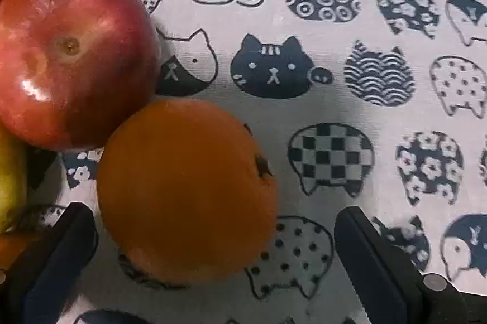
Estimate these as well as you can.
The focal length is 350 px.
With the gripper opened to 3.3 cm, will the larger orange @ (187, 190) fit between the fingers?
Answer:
No
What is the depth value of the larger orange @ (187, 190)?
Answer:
92 mm
